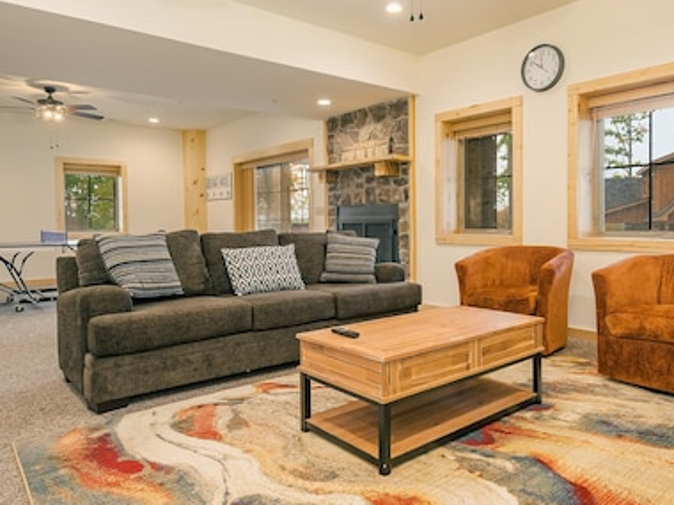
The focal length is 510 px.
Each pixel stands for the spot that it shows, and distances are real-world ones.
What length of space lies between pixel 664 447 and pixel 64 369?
10.9ft

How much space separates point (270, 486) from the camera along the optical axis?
2.02m

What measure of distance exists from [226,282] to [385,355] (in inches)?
82.4

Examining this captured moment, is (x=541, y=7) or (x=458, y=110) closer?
(x=541, y=7)

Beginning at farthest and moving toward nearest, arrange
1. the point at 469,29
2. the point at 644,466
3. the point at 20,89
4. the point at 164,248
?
the point at 20,89 → the point at 469,29 → the point at 164,248 → the point at 644,466

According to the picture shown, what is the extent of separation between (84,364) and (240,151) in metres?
6.20

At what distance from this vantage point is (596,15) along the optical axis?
12.2ft

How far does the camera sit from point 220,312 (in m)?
3.21

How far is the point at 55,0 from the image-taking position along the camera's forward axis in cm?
340

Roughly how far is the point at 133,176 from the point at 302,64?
5.73m

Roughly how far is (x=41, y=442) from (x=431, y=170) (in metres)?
3.98

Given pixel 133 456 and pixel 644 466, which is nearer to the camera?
pixel 644 466

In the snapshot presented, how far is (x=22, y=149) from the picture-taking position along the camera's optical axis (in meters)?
8.25

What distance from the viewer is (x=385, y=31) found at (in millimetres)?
4627

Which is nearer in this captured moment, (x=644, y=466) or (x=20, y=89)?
(x=644, y=466)

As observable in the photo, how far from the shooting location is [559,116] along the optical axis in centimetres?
405

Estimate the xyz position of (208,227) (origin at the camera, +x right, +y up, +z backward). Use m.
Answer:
(-2.34, 0.50, -9.83)

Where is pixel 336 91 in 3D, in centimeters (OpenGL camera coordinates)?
(1, 172, -529)

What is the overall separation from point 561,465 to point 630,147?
2879 mm

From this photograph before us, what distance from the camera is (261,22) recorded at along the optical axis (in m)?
4.24

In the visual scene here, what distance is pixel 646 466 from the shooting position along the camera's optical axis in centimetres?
198

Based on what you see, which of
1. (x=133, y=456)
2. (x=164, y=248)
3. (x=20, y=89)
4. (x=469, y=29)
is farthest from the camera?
(x=20, y=89)

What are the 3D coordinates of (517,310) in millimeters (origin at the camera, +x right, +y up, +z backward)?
(1328, -422, -3608)
